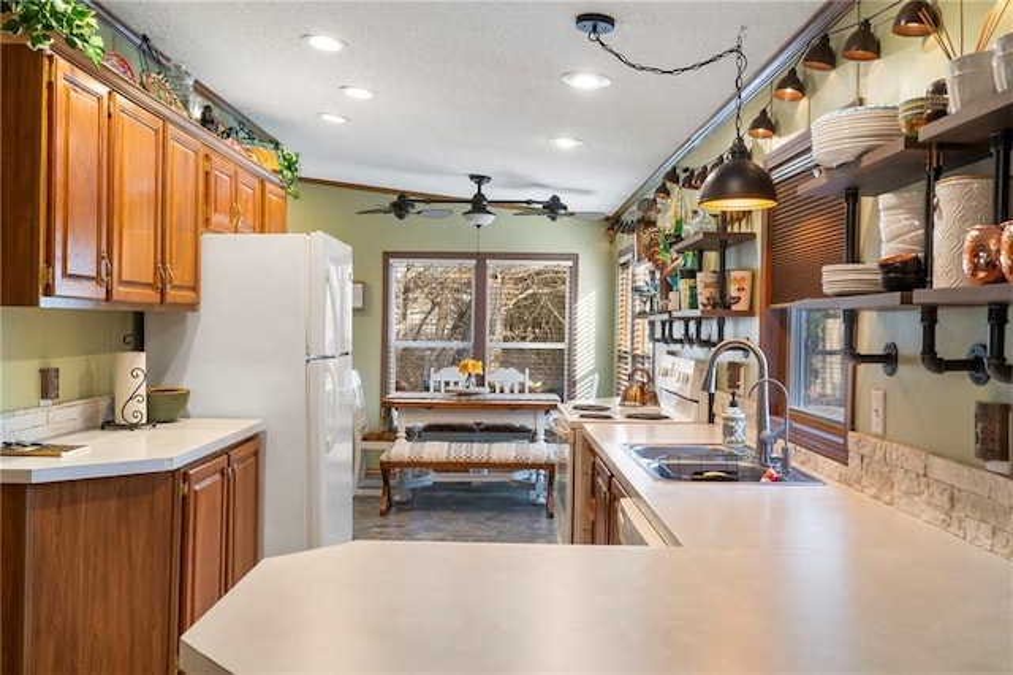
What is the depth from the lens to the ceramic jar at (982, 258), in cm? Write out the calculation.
Edge pixels: (983, 224), (983, 284)
Actual span parallel to the image plane: about 10.5 cm
Span in the image = 284 - 224 = 60 px
Focal length: about 760 px
Distance from the camera = focal length * actual span / span in the image = 760 * 10.5 / 60 = 133.0 cm
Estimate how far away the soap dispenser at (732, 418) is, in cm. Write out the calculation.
Edge pixels: (733, 390), (733, 446)
Actual span parallel to the image plane: about 21.3 cm
Span in the image = 446 - 390 = 56 px
Distance from the camera = focal length * actual span / span in the image = 760 * 21.3 / 56 = 289.1 cm
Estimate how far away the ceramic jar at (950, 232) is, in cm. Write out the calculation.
Edge pixels: (964, 175), (962, 286)
Actual span parallel to the image plane: about 21.6 cm
Span in the image = sqrt((964 - 962)^2 + (286 - 175)^2) = 111 px
Distance from the camera = focal length * actual span / span in the image = 760 * 21.6 / 111 = 147.9 cm
